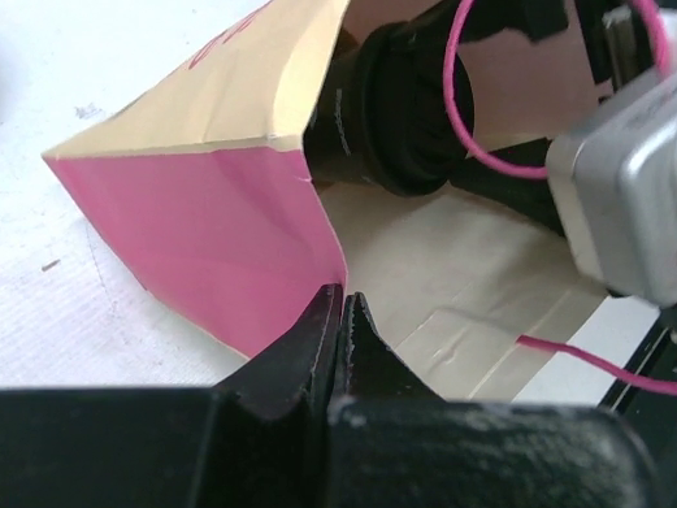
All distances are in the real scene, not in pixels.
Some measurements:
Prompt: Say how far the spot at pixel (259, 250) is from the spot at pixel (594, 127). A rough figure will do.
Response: 10 cm.

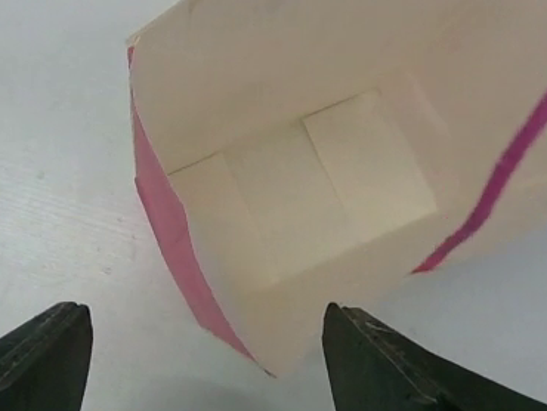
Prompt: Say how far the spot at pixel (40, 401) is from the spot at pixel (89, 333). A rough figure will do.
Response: 4 cm.

